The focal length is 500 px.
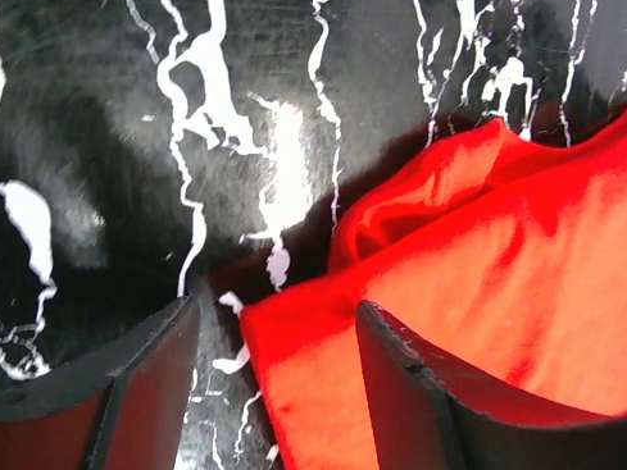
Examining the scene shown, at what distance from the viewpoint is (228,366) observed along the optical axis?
16.4 centimetres

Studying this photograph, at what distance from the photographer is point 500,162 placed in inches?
7.88

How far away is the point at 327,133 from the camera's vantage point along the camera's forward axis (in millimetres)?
162

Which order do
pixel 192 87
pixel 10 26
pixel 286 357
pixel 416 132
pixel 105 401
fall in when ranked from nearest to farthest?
pixel 105 401 → pixel 10 26 → pixel 192 87 → pixel 286 357 → pixel 416 132

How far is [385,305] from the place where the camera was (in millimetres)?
163

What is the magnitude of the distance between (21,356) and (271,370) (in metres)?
0.070

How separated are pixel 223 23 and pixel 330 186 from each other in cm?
6.1

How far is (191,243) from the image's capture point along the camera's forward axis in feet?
0.475

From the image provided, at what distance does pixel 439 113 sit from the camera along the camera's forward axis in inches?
7.42

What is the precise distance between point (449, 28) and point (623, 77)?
0.128 metres

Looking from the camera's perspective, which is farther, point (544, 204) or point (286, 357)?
point (544, 204)

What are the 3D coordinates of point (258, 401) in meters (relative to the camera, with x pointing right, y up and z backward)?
(-0.020, -0.060, -0.176)

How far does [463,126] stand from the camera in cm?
19.8

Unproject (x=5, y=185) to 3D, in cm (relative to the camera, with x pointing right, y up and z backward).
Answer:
(-7.3, 1.2, -11.3)

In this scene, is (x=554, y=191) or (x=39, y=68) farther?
(x=554, y=191)

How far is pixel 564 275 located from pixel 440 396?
5.91 inches

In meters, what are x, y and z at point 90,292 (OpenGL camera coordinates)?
(-0.060, -0.016, -0.131)

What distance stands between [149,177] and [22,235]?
0.035 meters

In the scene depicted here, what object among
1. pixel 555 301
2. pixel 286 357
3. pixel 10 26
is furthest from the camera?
pixel 555 301

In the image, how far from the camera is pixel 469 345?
192 millimetres

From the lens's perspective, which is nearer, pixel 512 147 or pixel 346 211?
pixel 346 211

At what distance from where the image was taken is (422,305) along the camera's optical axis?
0.563ft
